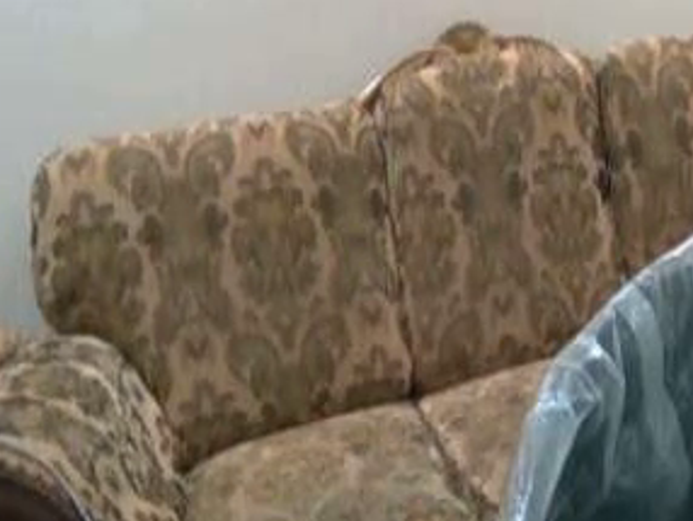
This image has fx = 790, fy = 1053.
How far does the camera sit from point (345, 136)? 1.799 m from the camera.
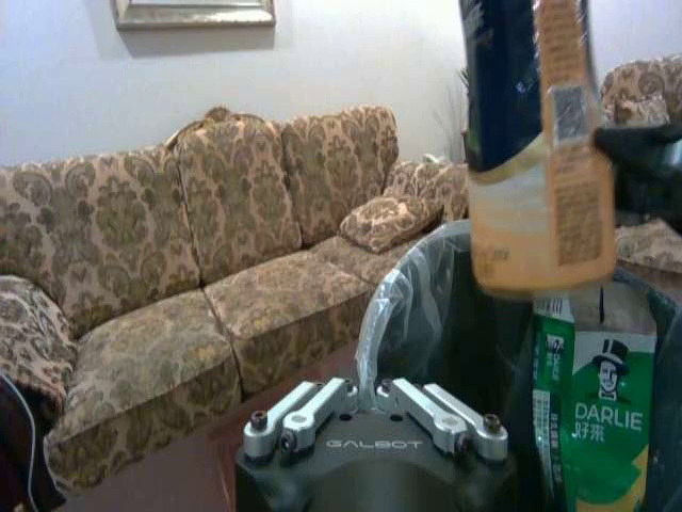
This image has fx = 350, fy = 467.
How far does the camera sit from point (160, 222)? 1.554 m from the camera.
